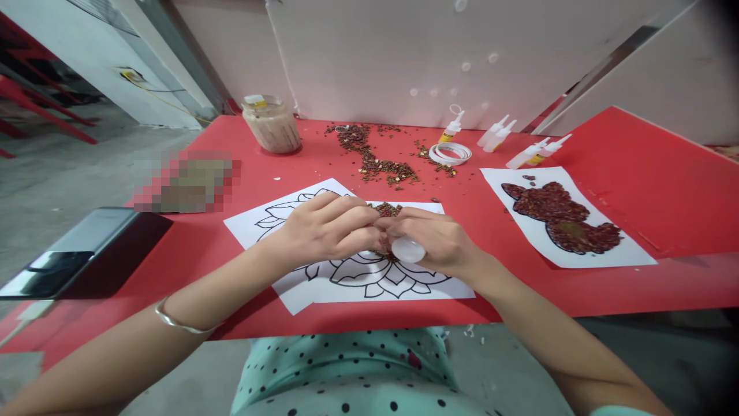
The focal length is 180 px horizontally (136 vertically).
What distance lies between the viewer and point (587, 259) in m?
0.299

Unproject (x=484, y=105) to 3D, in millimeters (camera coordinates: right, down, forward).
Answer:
(294, -353, 475)

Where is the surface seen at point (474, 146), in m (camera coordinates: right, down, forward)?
(0.282, -0.222, 0.500)

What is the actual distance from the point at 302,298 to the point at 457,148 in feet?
1.659

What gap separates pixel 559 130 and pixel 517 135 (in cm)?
13.1

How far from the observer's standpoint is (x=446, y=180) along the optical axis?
39.5 centimetres

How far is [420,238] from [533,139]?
27.10 inches

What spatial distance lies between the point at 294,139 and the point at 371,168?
17.4 centimetres

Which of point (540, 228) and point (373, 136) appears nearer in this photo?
point (540, 228)

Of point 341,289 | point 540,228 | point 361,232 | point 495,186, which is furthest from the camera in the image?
point 495,186

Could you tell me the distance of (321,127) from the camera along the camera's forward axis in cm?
48.2

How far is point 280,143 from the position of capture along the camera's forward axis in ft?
1.171

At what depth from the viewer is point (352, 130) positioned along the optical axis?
18.78 inches

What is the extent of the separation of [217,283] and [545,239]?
1.557 feet

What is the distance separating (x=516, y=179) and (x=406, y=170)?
0.859ft

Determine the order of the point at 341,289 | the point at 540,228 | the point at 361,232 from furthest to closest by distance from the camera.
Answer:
the point at 540,228 → the point at 341,289 → the point at 361,232

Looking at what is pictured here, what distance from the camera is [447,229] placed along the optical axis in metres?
0.156

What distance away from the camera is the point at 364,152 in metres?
0.430

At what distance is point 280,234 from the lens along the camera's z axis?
0.175 metres

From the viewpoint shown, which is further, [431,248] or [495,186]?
[495,186]

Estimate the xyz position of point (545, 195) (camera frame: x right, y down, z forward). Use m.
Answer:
(0.370, -0.032, 0.387)

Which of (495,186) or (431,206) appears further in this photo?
(495,186)

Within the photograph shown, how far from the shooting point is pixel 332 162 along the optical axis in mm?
395
